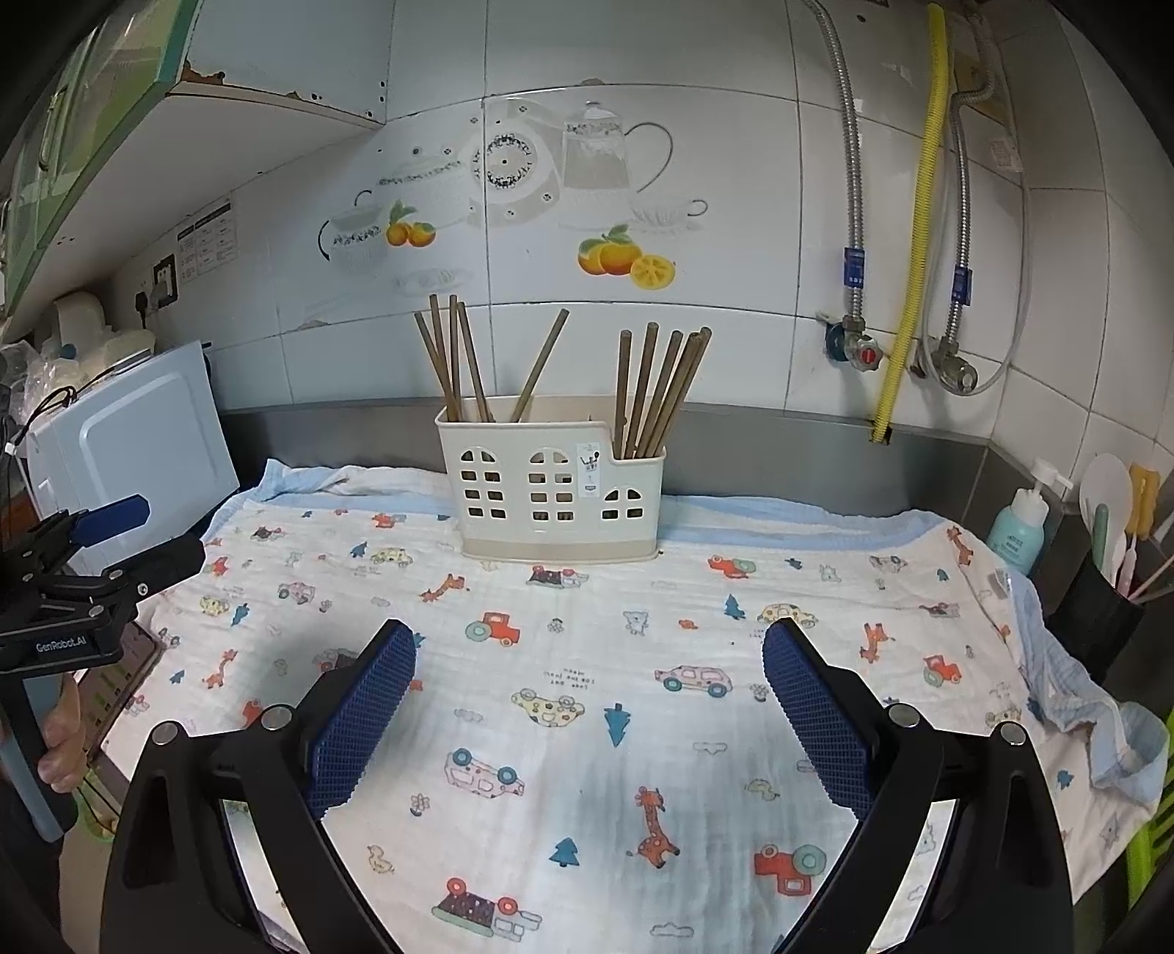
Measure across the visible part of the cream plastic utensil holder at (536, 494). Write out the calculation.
Actual size ≈ 18.7 cm
Edge pixels: (450, 483), (661, 478)
Size in pixels = sqrt((661 - 450)^2 + (483 - 478)^2) = 211 px
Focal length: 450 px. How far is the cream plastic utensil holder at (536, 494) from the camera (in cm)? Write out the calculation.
Depth = focal length * actual size / size in pixels = 450 * 18.7 / 211 = 39.9 cm
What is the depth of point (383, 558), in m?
0.427
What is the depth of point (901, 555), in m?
0.408
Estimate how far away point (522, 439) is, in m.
0.359
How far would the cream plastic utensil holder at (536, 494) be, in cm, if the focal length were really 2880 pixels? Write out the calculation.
Depth = focal length * actual size / size in pixels = 2880 * 18.7 / 211 = 255.2 cm
